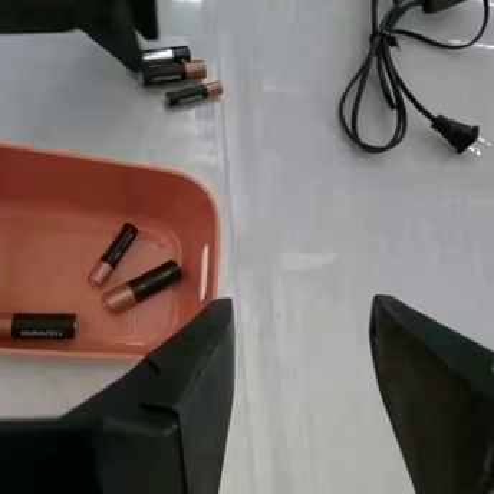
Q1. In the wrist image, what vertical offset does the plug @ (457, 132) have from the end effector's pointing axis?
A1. Should be 0.8 cm up.

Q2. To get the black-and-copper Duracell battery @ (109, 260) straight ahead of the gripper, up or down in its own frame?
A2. Shift down.

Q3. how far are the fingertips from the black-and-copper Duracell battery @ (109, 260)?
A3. 19.8 cm in a straight line.

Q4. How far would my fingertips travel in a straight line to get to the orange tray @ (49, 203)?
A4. It measures 22.3 cm.

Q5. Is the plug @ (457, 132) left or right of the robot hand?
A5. Right!

